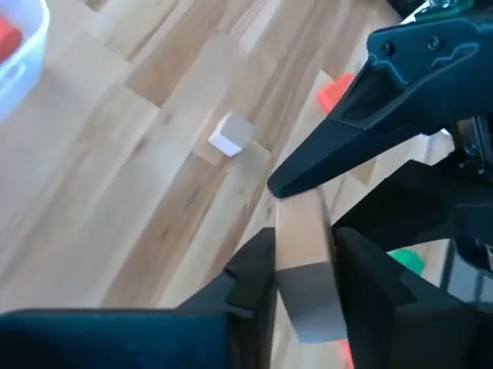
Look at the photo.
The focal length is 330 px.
With depth measured from the camera, does `depth(the plain light-wood bar) > depth(the plain cube seen at (231, 135))` hold?
no
If y counts upward from the bottom of the image, does max(y of the plain light-wood bar, y of the plain cube seen at (231, 135)) equal the y of the plain light-wood bar?
no
If a depth map placed the plain cube seen at (231, 135) at the distance where the plain light-wood bar really is, would the mapped distance for the plain cube seen at (231, 135) be too high or too low?
too low
